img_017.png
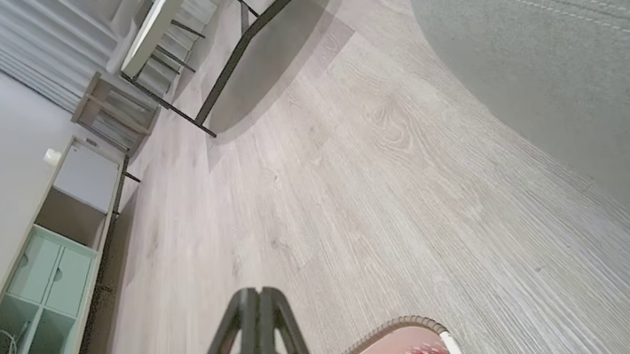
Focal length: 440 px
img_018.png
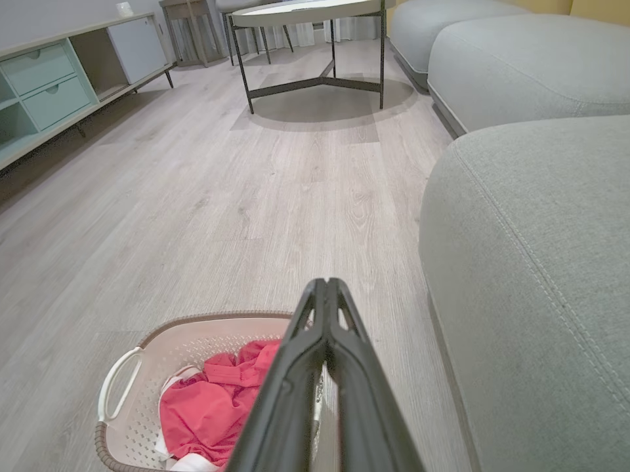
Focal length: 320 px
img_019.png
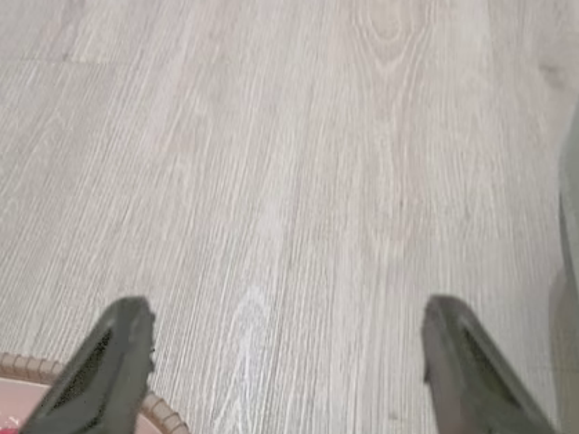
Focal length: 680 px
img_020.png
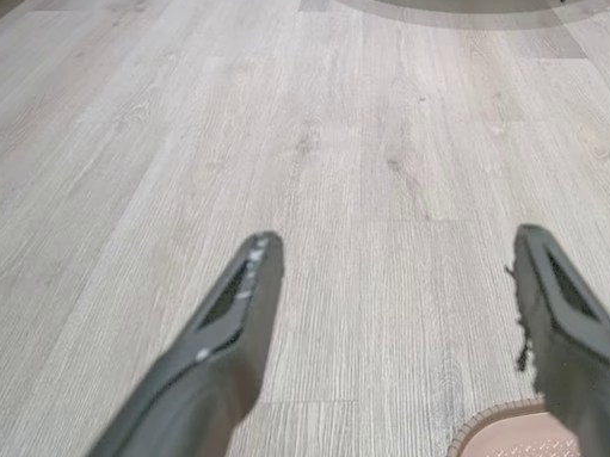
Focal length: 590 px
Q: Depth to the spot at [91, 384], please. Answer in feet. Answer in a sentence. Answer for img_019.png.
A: The distance from the camera to the spot at [91, 384] is 0.3 feet.
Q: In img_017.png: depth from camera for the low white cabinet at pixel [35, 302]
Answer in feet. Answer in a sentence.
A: From the lens, the low white cabinet at pixel [35, 302] is about 5.2 feet away.
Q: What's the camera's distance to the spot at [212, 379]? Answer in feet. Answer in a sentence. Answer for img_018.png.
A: Along the camera's viewing axis, the spot at [212, 379] is 1.8 feet out.
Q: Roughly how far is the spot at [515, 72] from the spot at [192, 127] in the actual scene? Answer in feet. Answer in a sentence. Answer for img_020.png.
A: The 3D distance between the spot at [515, 72] and the spot at [192, 127] comes to 2.4 feet.
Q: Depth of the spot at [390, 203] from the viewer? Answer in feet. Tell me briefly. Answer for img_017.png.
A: The scene depth at the spot at [390, 203] is 2.8 feet.
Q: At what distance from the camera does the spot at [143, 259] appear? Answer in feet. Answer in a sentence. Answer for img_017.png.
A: Relative to the camera, the spot at [143, 259] sits at a depth of 6.4 feet.
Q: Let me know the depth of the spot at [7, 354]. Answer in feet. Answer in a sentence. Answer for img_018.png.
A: Looking through the camera, the spot at [7, 354] is about 2.4 feet away.
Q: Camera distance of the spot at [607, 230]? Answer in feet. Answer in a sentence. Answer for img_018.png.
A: Seen from the camera, the spot at [607, 230] lies at a depth of 0.9 feet.
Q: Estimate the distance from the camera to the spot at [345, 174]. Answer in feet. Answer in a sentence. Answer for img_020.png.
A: Looking through the camera, the spot at [345, 174] is about 3.3 feet away.
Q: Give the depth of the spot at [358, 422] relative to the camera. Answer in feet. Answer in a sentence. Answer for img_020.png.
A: From the lens, the spot at [358, 422] is about 2.1 feet away.
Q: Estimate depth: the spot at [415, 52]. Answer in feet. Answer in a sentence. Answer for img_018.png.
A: Looking through the camera, the spot at [415, 52] is about 5.7 feet away.
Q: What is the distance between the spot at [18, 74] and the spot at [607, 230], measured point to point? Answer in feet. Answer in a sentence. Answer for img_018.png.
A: From the spot at [18, 74] to the spot at [607, 230] it is 6.5 feet.
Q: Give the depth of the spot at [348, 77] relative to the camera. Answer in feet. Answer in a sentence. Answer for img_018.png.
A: The estimated depth of the spot at [348, 77] from the camera is 7.5 feet.
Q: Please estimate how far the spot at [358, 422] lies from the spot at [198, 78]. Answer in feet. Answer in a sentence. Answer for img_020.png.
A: The spot at [358, 422] and the spot at [198, 78] are 3.0 feet apart.
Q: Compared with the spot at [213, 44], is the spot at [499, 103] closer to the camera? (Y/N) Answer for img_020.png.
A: Y
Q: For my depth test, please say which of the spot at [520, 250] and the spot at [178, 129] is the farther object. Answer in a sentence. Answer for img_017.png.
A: When the spot at [520, 250] and the spot at [178, 129] are compared by camera distance, the farther is the spot at [178, 129].
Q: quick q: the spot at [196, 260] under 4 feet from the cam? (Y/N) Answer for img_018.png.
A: Y
